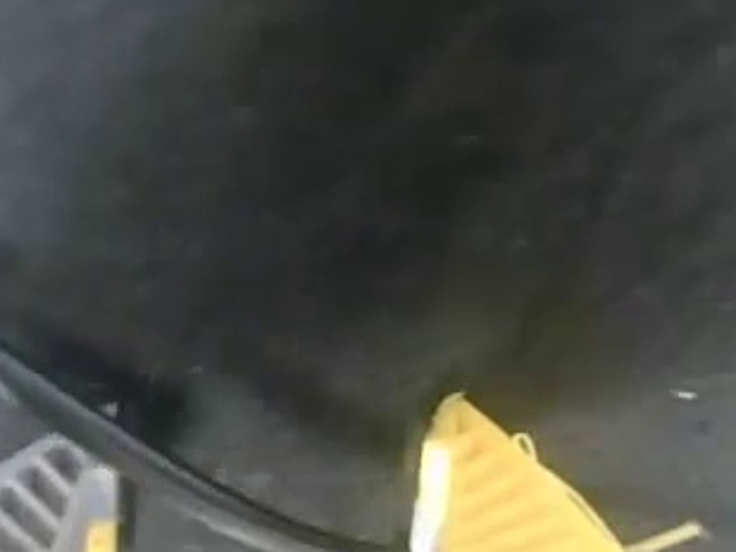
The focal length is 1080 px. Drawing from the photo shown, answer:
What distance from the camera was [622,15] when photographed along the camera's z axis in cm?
9.0

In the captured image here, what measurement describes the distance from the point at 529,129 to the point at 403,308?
23 millimetres

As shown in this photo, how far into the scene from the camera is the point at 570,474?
132mm

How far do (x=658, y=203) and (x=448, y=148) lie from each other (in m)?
0.022

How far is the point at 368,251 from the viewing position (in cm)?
10.3

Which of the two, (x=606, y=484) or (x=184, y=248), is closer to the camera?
(x=184, y=248)

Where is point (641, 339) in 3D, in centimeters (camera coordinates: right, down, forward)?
(2.8, 0.7, 11.8)

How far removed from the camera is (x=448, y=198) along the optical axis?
100 millimetres

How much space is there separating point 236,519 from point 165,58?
5.7 centimetres

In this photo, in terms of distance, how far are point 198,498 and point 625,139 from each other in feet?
0.187

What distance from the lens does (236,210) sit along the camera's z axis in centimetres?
9.7

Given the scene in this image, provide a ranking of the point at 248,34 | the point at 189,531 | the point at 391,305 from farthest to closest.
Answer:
1. the point at 189,531
2. the point at 391,305
3. the point at 248,34

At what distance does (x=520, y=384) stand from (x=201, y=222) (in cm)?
4.2

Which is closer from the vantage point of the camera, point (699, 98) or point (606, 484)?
point (699, 98)

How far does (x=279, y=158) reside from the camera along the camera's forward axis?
9.4 centimetres

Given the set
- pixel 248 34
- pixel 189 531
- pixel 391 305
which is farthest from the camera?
pixel 189 531

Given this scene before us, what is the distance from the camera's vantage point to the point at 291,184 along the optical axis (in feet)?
0.315

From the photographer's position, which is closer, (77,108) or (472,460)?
(77,108)

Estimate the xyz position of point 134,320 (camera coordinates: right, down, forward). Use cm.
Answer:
(-2.3, 0.4, 10.4)

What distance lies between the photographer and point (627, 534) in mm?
143

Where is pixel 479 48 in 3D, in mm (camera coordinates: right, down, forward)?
(9, -18, 90)

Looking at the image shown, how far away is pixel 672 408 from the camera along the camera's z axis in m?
0.127

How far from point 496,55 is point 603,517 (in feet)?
0.234
